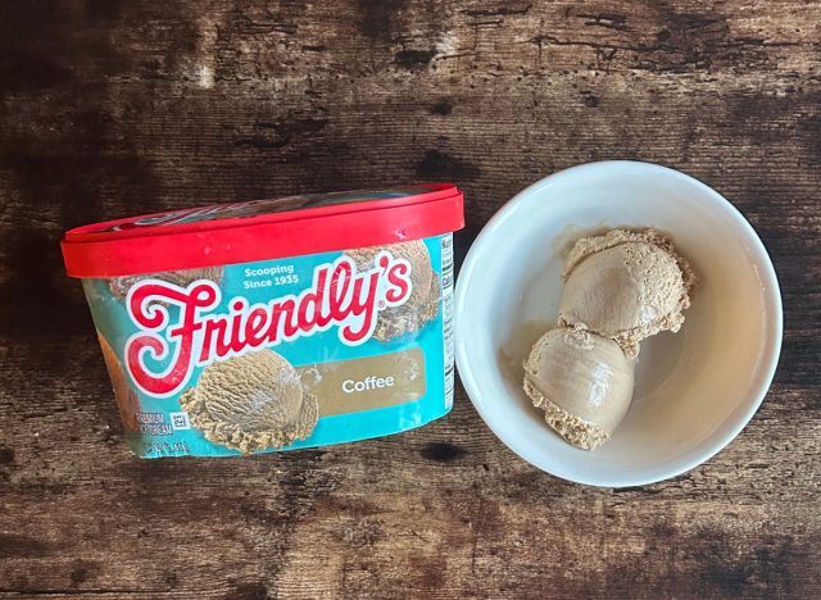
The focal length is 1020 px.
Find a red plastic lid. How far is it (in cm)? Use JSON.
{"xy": [262, 230], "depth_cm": 43.4}
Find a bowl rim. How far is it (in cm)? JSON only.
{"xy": [770, 325], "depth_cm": 48.9}
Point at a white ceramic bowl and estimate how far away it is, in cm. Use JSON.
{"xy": [668, 366], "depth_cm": 55.4}
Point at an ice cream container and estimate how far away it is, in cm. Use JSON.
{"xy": [275, 319], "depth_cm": 44.5}
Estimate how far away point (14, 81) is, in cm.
54.2
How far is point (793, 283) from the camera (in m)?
0.551
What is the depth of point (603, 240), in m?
0.528
